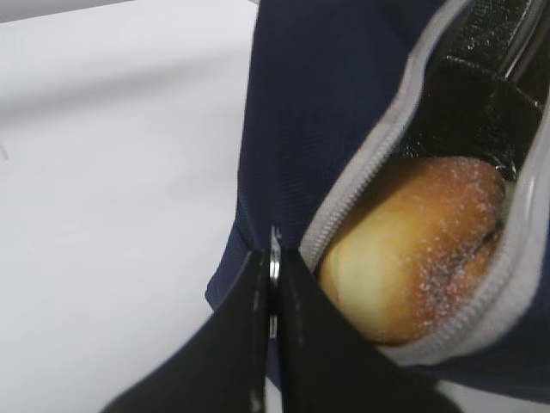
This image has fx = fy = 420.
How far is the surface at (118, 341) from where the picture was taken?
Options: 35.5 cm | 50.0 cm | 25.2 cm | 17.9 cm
25.2 cm
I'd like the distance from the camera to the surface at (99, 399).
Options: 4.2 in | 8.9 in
8.9 in
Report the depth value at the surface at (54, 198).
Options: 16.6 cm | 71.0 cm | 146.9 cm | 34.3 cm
34.3 cm
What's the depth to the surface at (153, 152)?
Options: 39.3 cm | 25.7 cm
39.3 cm
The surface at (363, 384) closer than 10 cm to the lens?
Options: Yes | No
Yes
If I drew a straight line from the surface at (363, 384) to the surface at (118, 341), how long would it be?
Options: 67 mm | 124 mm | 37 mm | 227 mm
227 mm
